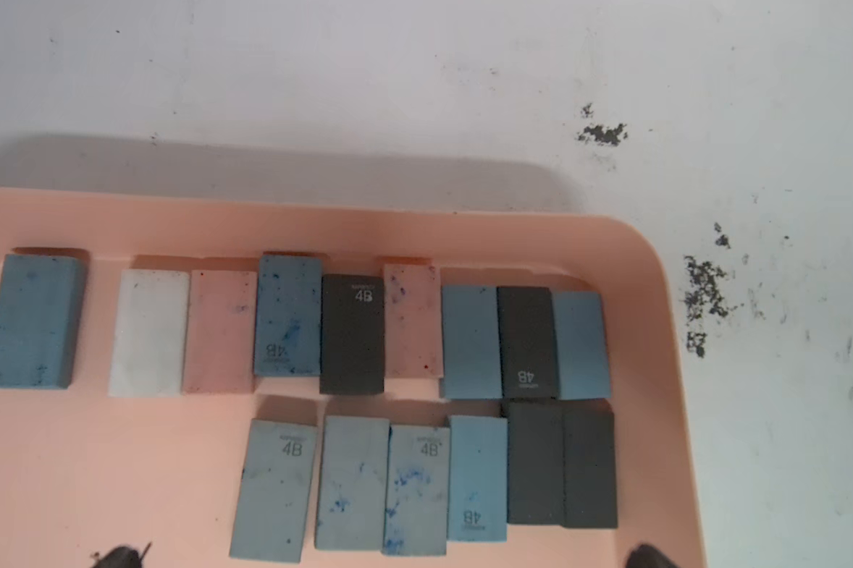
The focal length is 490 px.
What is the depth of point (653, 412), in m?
0.191
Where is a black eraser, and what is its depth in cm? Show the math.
Location: (352, 294)
Endpoints: (321, 334), (384, 334)
Size in the image = 384 − 321 = 63 px
Actual size ≈ 2.5 cm
Depth = focal length × actual size ÷ size in the image = 490 × 2.5 ÷ 63 = 19.4 cm
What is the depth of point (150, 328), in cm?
17.9
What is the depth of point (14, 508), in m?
0.168
